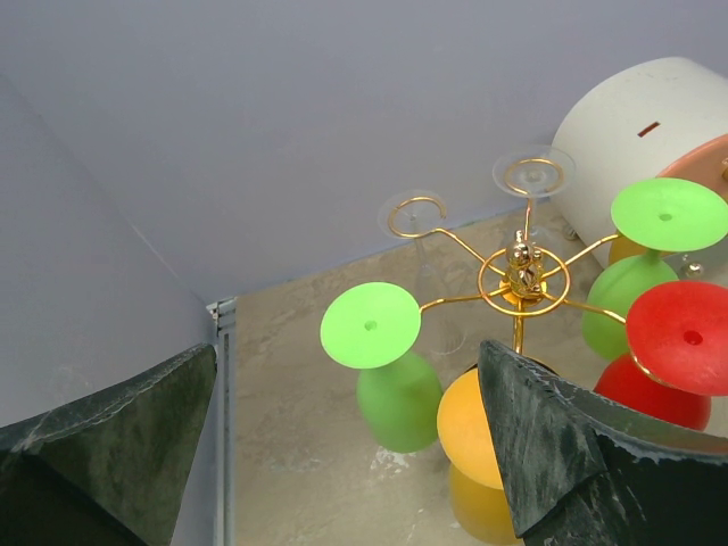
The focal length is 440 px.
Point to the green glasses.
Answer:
(393,375)

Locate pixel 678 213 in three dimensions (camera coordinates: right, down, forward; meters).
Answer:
(0.227, -0.047, 0.322)

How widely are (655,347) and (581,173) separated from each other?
0.34 metres

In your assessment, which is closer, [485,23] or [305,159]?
[485,23]

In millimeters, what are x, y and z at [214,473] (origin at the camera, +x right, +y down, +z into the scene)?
(-219, 277, 618)

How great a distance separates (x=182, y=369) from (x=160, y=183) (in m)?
0.57

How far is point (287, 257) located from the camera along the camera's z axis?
0.77m

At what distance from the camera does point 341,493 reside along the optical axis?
55.1 cm

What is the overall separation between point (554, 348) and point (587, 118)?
0.980 ft

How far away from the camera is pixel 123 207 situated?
2.073 ft

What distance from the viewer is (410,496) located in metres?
0.53

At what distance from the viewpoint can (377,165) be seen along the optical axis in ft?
2.20

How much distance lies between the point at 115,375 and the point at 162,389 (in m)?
0.48

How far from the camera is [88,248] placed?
0.53 metres

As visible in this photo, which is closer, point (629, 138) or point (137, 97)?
point (629, 138)

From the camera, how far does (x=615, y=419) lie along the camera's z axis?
0.08 meters

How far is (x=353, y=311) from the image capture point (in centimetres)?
33.8

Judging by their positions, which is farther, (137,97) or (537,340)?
(537,340)
